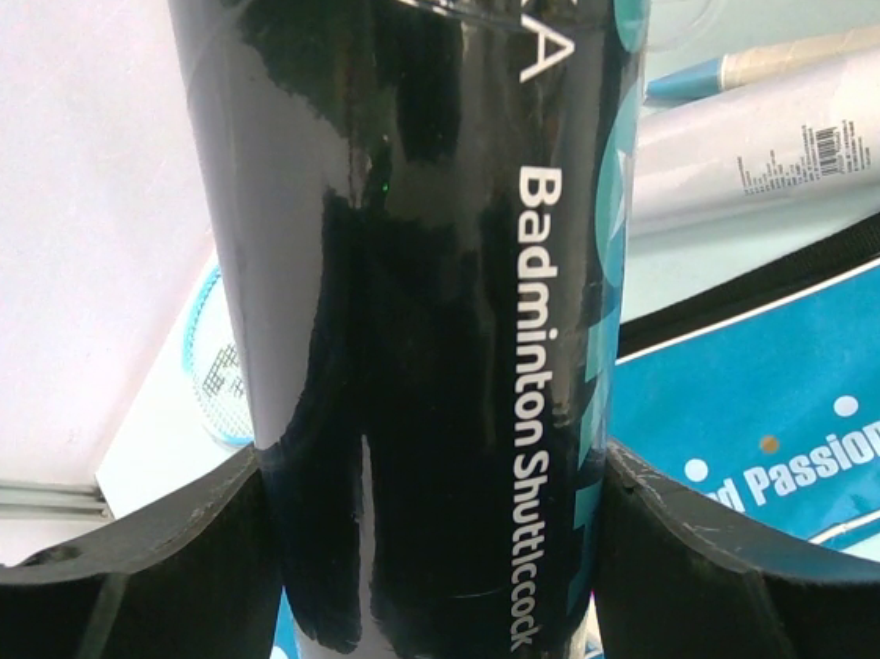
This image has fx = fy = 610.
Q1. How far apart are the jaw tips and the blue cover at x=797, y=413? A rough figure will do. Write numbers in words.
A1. two hundred thirty-two millimetres

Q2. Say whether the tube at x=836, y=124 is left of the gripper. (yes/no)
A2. no

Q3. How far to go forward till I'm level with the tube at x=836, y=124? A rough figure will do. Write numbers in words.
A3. one hundred eighty-two millimetres

